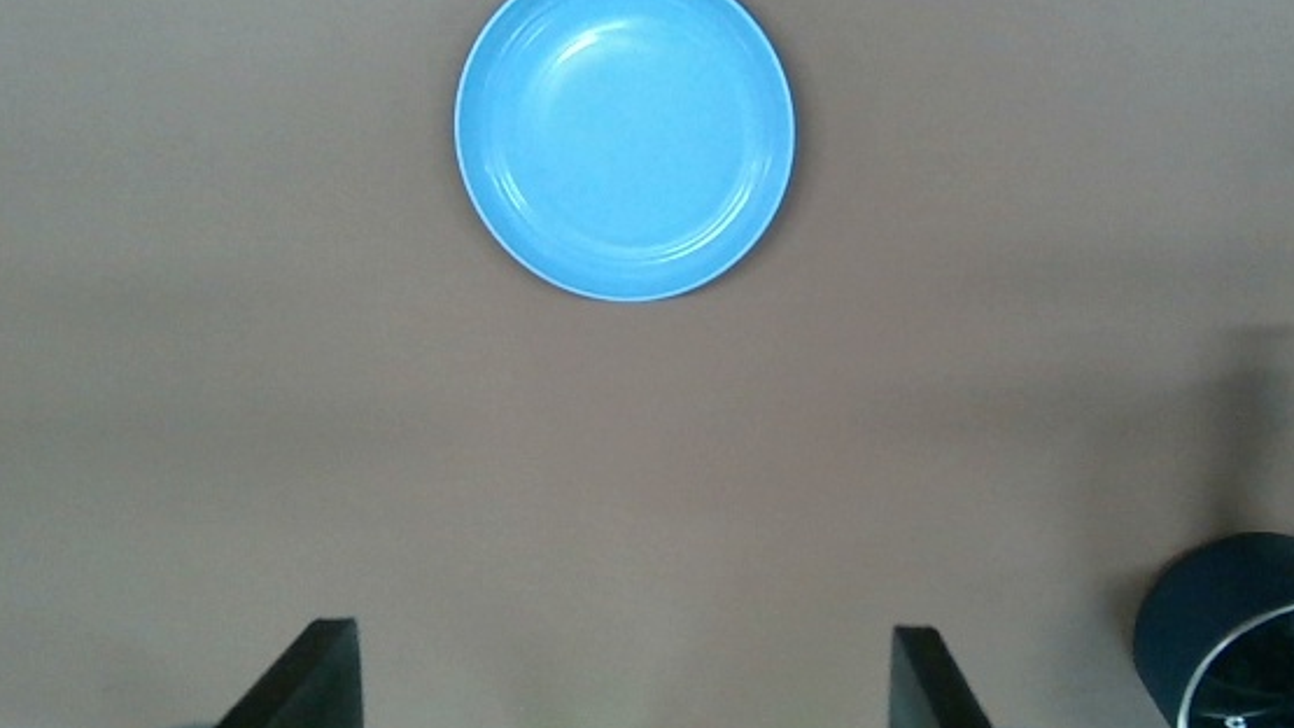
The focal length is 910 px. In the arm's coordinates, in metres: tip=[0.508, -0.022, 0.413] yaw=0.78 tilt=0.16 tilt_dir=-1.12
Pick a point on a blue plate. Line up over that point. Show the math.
Blue plate: at (623, 106)
Going straight down, the gripper lands at: (703, 240)
Gap right in the picture: about -0.046 m
Gap up in the picture: about 0.081 m
Picture right, in the arm's axes = (cos(yaw), sin(yaw)) = (cos(0.78), sin(0.78)) = (0.711, 0.703)
Picture up, in the arm's axes = (-sin(yaw), cos(yaw)) = (-0.703, 0.711)
Move = gap right * picture right + gap up * picture up = -0.046 * (0.711, 0.703) + 0.081 * (-0.703, 0.711) = (-0.090, 0.025) m
Goal = tip + move = (0.508, -0.022) + (-0.090, 0.025) = (0.418, 0.003) m
Length of the move = sqrt((-0.090)^2 + 0.025^2) = 0.093 m
Lined up before moving (within 0.02 m)? 0.093 >= 0.02, so no
